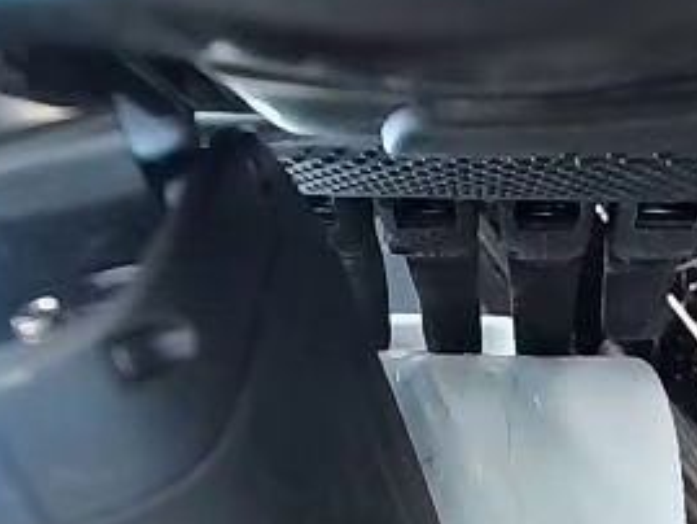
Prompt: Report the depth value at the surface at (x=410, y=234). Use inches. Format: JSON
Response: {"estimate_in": 5.0}

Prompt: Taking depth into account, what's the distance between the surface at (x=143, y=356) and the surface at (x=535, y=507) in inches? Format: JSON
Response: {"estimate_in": 3.4}

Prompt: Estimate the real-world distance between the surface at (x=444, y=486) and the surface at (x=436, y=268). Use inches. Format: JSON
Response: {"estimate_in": 1.4}

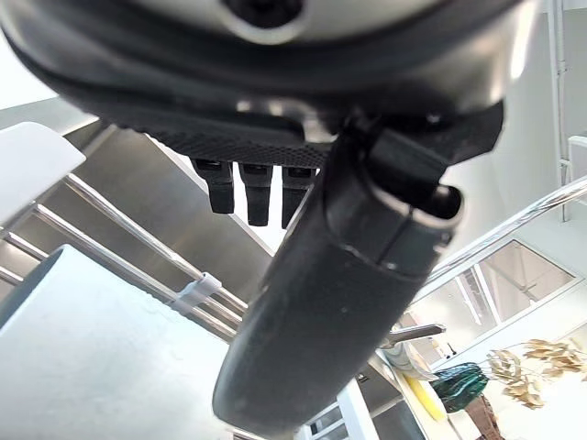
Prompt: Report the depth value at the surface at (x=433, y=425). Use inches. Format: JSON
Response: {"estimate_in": 24.5}

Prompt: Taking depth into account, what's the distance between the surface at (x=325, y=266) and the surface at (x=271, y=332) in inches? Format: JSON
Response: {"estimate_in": 0.8}

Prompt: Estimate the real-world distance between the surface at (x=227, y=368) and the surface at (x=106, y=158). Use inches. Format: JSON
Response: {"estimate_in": 13.1}

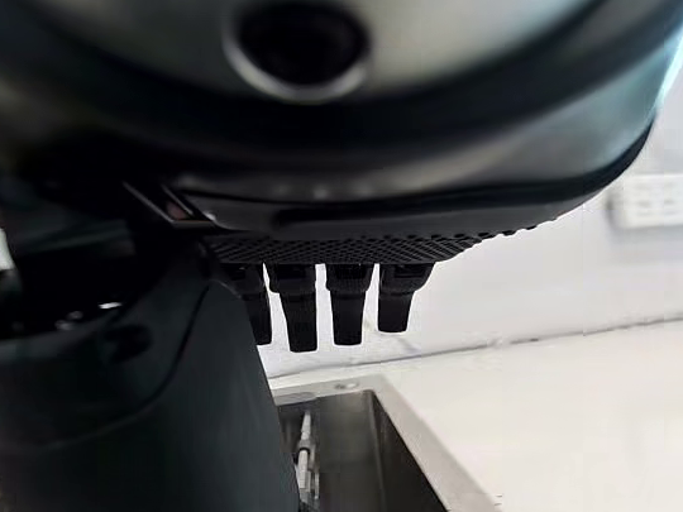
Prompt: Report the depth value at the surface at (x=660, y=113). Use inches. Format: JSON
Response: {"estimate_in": 23.2}

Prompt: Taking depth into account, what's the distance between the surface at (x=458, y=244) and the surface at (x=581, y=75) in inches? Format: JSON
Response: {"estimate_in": 1.6}

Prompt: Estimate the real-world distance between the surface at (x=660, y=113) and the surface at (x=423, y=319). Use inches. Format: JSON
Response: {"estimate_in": 18.4}

